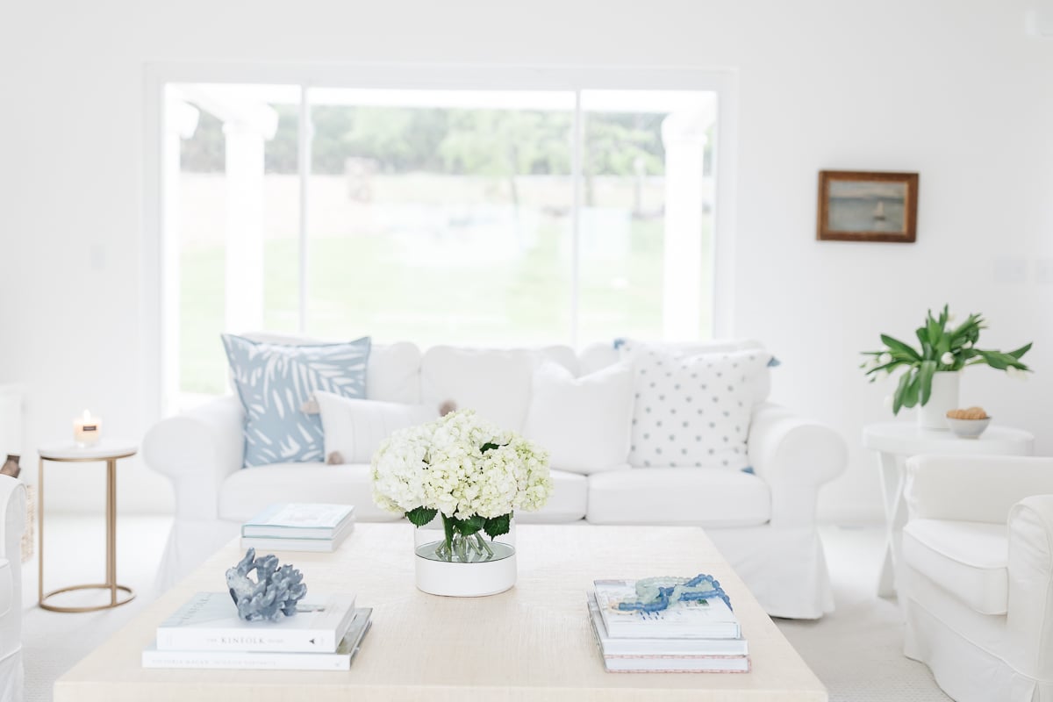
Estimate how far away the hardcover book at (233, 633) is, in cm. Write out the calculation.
Endpoints: (163, 622), (350, 623)
Physical size ≈ 31.2 cm
Size in pixels = sqrt((350 - 163)^2 + (623 - 622)^2) = 187 px
Focal length ≈ 1030 px
Distance from the camera = focal length * physical size / size in pixels = 1030 * 31.2 / 187 = 171.9 cm
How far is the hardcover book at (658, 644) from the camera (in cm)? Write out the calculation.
Endpoints: (589, 607), (748, 654)
Physical size ≈ 28.0 cm
Size in pixels = sqrt((748 - 589)^2 + (654 - 607)^2) = 166 px
Distance from the camera = focal length * physical size / size in pixels = 1030 * 28.0 / 166 = 173.7 cm
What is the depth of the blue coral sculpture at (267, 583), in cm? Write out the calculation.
Endpoints: (226, 584), (306, 585)
Physical size ≈ 13.8 cm
Size in pixels = sqrt((306 - 226)^2 + (585 - 584)^2) = 80 px
Distance from the camera = focal length * physical size / size in pixels = 1030 * 13.8 / 80 = 177.7 cm
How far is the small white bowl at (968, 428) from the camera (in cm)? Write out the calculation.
Endpoints: (946, 421), (990, 421)
Physical size ≈ 14.7 cm
Size in pixels = 990 - 946 = 44 px
Distance from the camera = focal length * physical size / size in pixels = 1030 * 14.7 / 44 = 344.1 cm
